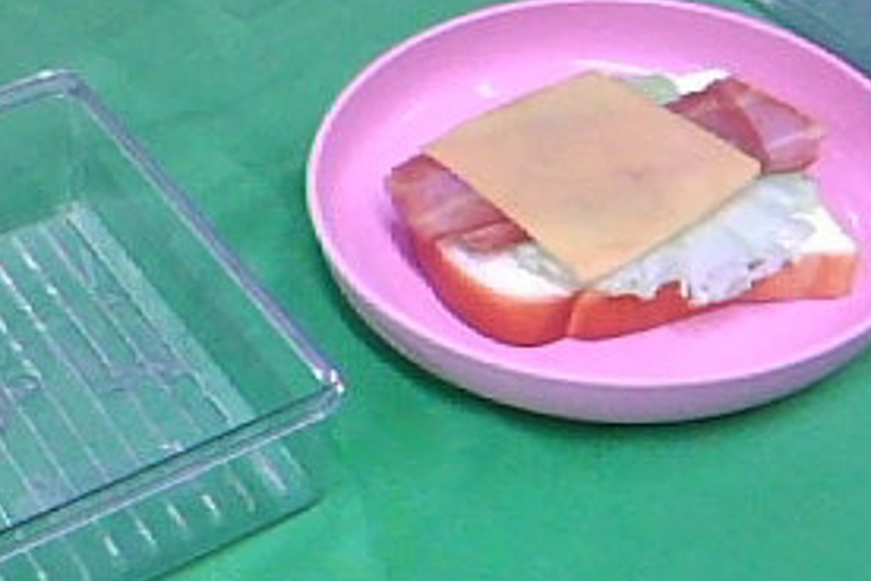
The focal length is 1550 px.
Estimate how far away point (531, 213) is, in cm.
51.0
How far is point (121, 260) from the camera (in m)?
0.55
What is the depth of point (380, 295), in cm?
51.9
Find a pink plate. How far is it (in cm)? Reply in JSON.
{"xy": [736, 355], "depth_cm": 50.4}
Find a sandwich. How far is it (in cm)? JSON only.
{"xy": [604, 203], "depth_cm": 51.2}
